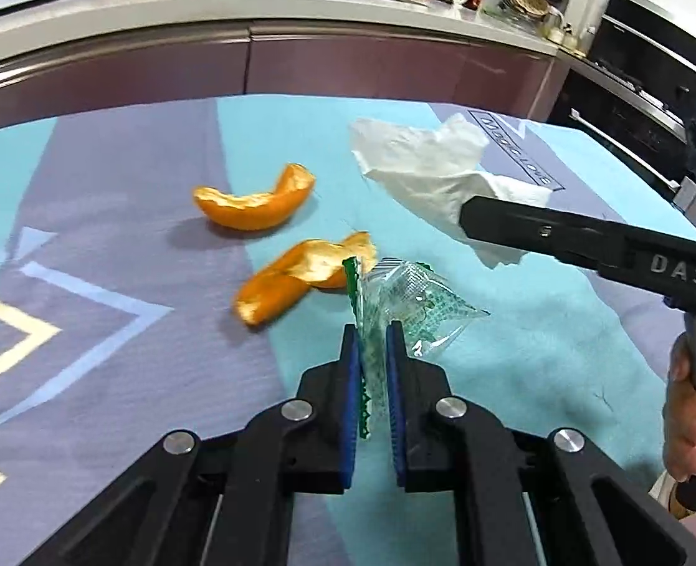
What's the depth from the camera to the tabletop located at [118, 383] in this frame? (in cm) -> 14.9cm or so.
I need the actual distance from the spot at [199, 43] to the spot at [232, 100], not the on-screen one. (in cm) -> Just about 24.6cm.
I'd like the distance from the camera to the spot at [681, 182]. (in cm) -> The camera is 120.2cm from the spot at [681, 182].
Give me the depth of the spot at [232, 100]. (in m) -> Looks like 0.336m.
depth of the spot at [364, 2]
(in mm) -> Its depth is about 594mm.
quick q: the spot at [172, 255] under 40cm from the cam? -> Yes
